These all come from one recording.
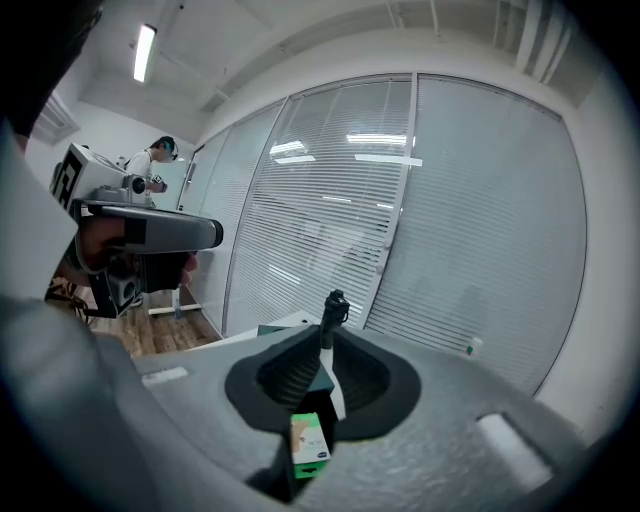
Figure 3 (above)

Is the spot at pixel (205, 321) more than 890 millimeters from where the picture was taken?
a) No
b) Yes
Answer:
b) Yes
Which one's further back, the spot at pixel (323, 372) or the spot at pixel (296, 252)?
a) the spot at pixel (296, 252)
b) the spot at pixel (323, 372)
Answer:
a) the spot at pixel (296, 252)
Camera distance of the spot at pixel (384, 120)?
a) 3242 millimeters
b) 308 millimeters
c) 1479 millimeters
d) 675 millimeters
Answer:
d) 675 millimeters
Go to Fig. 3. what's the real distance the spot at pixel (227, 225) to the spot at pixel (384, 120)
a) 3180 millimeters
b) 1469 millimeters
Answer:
b) 1469 millimeters
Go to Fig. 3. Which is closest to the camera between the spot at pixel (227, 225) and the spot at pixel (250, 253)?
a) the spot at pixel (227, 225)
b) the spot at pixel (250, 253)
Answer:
b) the spot at pixel (250, 253)
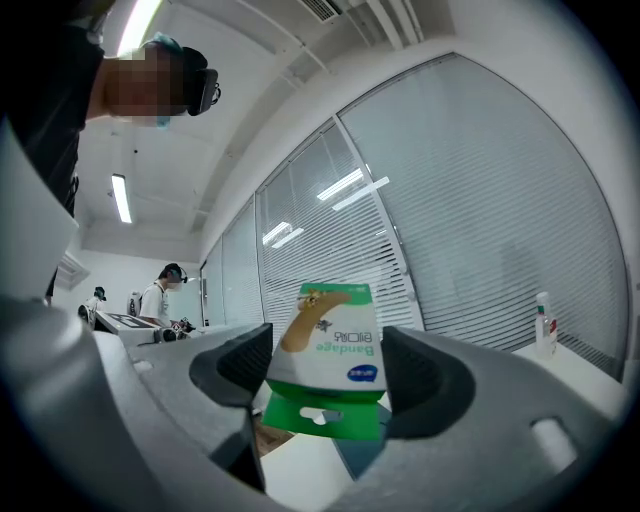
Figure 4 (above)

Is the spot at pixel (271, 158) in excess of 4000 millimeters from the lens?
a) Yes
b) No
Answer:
b) No
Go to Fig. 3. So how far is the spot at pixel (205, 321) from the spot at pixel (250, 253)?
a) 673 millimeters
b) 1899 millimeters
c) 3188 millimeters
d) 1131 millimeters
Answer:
d) 1131 millimeters
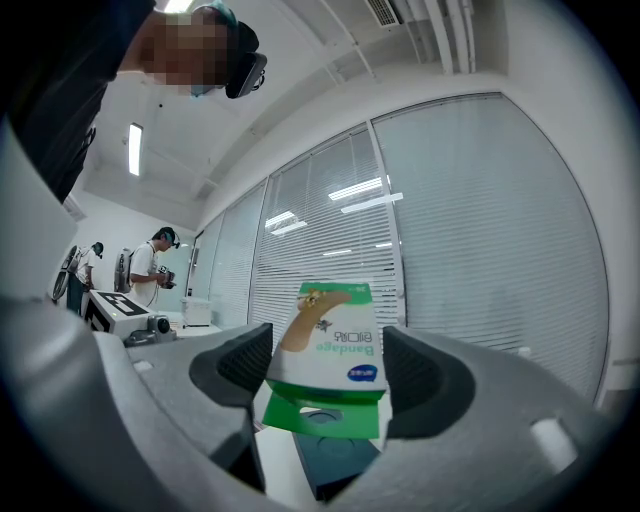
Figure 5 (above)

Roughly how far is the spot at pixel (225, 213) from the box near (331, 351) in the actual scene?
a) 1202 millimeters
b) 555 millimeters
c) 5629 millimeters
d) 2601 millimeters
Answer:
d) 2601 millimeters
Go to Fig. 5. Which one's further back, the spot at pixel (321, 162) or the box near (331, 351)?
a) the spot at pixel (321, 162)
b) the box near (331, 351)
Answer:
a) the spot at pixel (321, 162)
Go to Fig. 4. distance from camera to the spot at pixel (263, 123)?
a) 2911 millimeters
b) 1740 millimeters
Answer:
b) 1740 millimeters
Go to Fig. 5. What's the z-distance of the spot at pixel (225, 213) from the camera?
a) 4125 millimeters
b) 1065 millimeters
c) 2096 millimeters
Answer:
c) 2096 millimeters
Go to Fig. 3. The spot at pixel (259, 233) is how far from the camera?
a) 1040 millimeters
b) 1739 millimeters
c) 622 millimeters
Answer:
a) 1040 millimeters
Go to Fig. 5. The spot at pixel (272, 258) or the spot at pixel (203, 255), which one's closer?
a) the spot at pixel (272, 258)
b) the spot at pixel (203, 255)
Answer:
a) the spot at pixel (272, 258)
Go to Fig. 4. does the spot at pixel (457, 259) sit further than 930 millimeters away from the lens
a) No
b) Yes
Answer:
a) No
